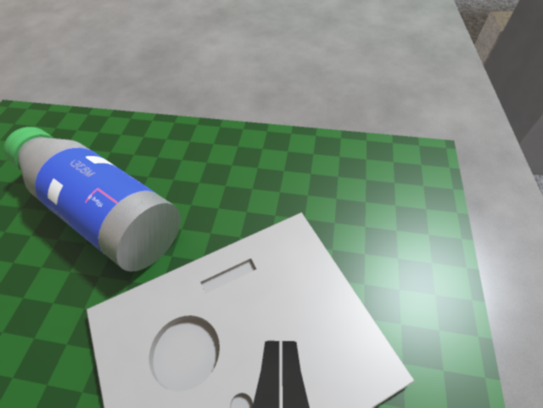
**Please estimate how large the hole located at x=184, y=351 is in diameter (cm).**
3.5

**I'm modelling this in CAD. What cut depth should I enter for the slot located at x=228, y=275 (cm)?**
0.3

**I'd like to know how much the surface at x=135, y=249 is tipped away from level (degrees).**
90

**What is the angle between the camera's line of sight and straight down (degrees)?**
35

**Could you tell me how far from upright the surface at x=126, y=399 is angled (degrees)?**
90

